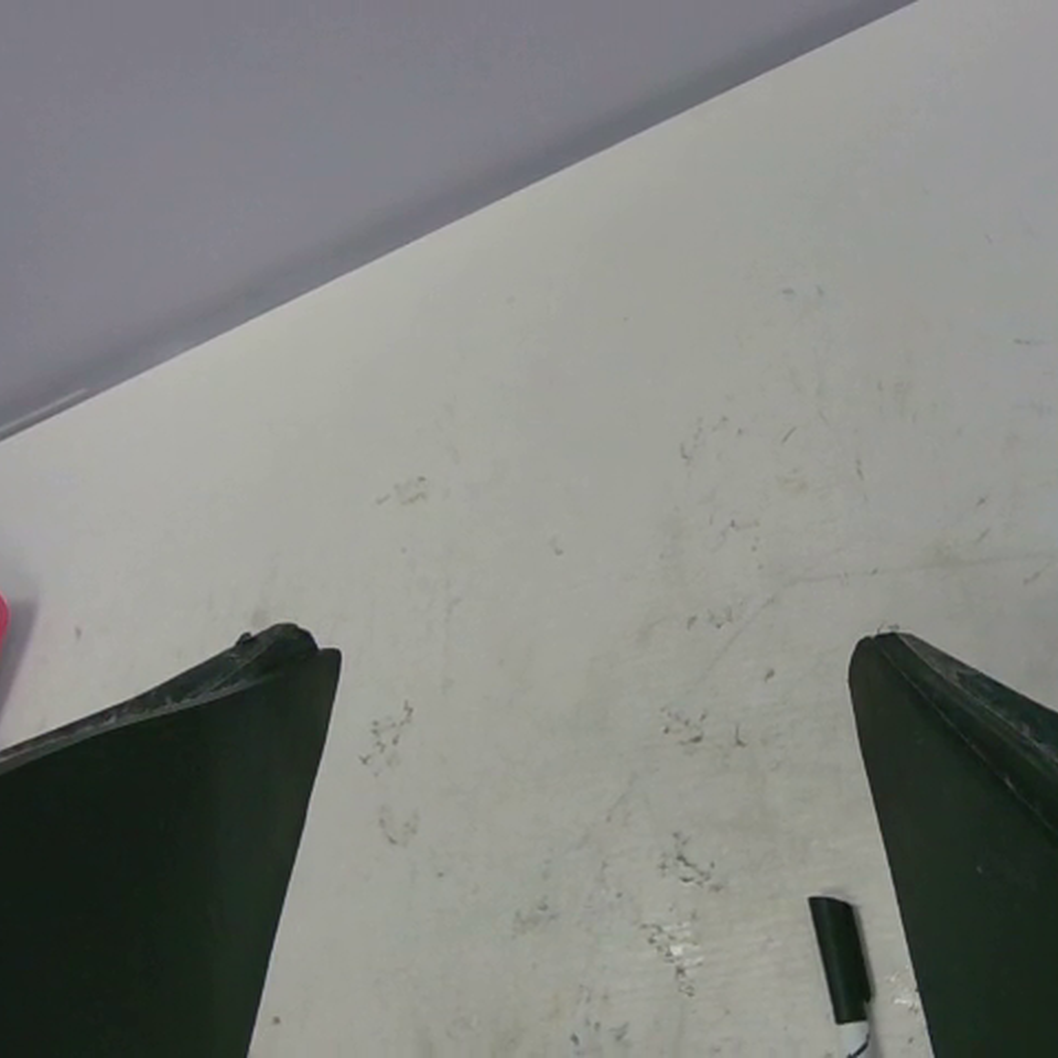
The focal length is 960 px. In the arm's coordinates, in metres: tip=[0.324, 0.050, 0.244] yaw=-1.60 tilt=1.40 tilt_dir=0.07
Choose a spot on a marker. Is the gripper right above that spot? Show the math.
Marker: at (838, 935)
Spot straight below the gripper: (932, 871)
Error right in the picture ~ -0.034 m
Error up in the picture ~ -0.020 m
Picture right, in the arm's axes = (cos(yaw), sin(yaw)) = (cos(-1.60), sin(-1.60)) = (-0.029, -1.000)
Picture up, in the arm's axes = (-sin(yaw), cos(yaw)) = (1.000, -0.029)
Move = error right * picture right + error up * picture up = -0.034 * (-0.029, -1.000) + (-0.020) * (1.000, -0.029) = (-0.019, 0.035) m
New position = tip + move = (0.324, 0.050) + (-0.019, 0.035) = (0.305, 0.085) m
Length of the move = sqrt((-0.019)**2 + 0.035**2) = 0.040 m
Lined up (within 0.02 m)? 0.040 >= 0.02, so no
